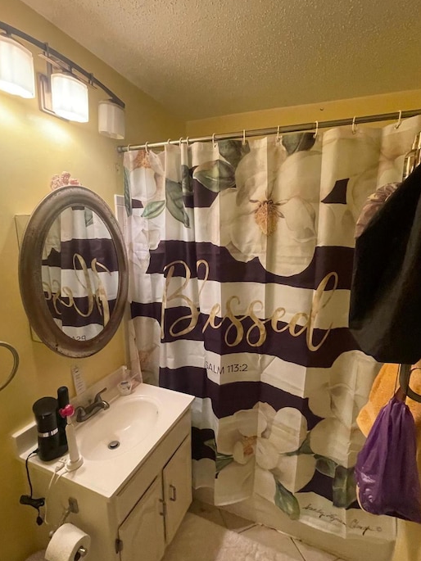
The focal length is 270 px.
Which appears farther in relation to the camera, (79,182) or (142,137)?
(142,137)

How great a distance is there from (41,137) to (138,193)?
1.52 ft

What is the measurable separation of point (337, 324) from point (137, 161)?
1244mm

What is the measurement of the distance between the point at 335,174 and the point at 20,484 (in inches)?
68.2

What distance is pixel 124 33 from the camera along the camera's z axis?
44.1 inches

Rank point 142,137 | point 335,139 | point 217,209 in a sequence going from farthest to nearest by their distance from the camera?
1. point 142,137
2. point 217,209
3. point 335,139

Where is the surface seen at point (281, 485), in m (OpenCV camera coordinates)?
(0.37, 1.07, 1.36)

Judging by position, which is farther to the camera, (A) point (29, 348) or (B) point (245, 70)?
(B) point (245, 70)

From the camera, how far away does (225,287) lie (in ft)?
4.21

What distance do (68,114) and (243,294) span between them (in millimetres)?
1012

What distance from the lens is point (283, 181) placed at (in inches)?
45.9

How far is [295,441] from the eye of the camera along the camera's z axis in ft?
4.15

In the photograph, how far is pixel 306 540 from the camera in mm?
1392

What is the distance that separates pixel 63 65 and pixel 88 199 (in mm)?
499

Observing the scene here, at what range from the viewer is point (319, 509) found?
130 cm

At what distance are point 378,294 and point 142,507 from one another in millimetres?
1210

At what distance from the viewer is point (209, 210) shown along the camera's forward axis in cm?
129

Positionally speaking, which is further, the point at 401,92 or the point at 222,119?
the point at 222,119

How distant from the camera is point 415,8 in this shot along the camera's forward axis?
0.93 meters

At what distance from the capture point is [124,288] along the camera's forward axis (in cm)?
144

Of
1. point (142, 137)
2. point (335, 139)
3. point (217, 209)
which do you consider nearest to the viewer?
point (335, 139)

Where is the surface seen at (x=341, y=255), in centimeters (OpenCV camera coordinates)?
(54, -10, 110)

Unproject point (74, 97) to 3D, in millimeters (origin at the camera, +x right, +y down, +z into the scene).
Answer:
(-507, -682, 1074)
